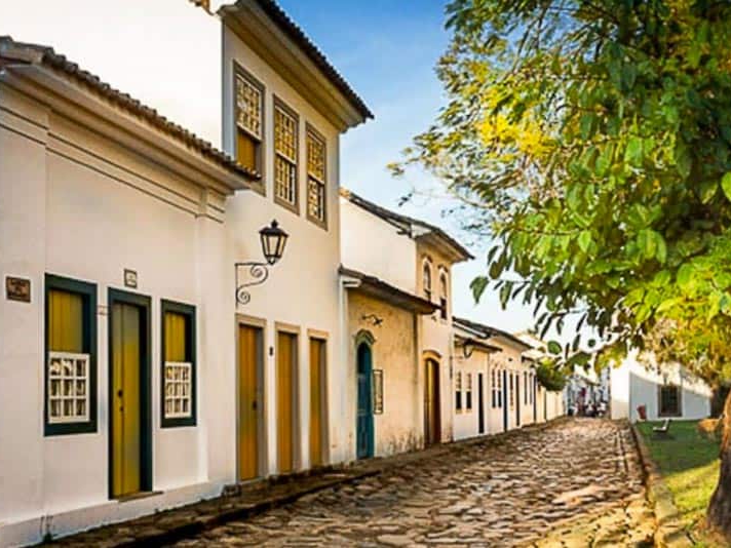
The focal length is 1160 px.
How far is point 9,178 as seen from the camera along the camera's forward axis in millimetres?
9207

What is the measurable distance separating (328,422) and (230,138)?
6.04 m

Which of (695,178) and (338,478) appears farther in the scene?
(338,478)

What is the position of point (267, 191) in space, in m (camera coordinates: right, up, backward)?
(-1.34, 1.13, -15.90)

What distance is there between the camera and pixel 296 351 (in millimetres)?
17380

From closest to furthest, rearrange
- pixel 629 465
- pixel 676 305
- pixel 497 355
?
pixel 676 305 < pixel 629 465 < pixel 497 355

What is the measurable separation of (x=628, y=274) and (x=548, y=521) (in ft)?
21.1

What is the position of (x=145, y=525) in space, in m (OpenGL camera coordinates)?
(-2.06, -2.36, -10.89)

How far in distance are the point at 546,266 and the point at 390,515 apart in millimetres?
7543

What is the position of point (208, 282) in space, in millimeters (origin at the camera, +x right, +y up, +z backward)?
(-1825, -102, -13572)

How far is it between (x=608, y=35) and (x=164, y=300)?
6.77 metres

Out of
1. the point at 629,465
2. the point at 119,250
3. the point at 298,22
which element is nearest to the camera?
the point at 119,250

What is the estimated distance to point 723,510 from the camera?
909 cm

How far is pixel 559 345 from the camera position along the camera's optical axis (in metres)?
6.57

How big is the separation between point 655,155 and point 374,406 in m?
16.6

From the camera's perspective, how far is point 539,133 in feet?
38.8

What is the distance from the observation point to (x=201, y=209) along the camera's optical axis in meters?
13.5

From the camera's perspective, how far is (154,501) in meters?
11.9

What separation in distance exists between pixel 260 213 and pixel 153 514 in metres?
5.03

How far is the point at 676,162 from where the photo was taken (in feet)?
18.9

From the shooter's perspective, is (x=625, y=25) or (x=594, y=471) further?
(x=594, y=471)

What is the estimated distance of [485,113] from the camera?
39.7ft
